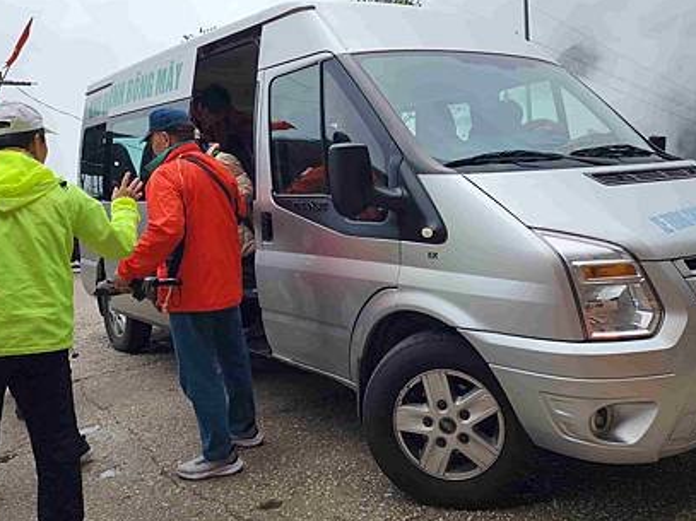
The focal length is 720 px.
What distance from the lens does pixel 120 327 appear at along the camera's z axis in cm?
653

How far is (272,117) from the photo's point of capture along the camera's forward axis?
3.99m

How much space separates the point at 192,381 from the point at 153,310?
195 cm

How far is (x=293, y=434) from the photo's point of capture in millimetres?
4124

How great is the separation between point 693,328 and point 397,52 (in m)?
1.91

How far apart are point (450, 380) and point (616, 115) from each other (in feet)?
6.32

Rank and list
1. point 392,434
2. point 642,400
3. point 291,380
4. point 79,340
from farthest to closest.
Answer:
point 79,340, point 291,380, point 392,434, point 642,400

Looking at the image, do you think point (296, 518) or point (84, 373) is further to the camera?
point (84, 373)

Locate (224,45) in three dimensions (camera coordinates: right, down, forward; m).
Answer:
(-0.77, -1.36, 4.51)

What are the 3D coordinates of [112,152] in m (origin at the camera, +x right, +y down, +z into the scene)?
(-2.06, -0.95, 6.34)

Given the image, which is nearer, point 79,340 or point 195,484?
point 195,484

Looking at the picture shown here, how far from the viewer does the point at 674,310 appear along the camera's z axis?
8.11 ft

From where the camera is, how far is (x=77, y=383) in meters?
5.70

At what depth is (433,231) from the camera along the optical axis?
2899 millimetres

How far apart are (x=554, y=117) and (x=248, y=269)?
205 cm

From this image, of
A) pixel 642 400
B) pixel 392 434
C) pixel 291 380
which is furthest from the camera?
pixel 291 380

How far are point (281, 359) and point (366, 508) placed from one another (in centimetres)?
117

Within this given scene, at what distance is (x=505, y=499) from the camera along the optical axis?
295 cm

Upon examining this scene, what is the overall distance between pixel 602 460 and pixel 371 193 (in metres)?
1.36

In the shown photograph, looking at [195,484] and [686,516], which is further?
[195,484]

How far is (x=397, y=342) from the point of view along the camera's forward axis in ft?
10.7

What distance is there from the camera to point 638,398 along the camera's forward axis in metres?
2.47

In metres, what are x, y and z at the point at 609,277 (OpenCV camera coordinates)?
(0.92, 0.06, 2.49)
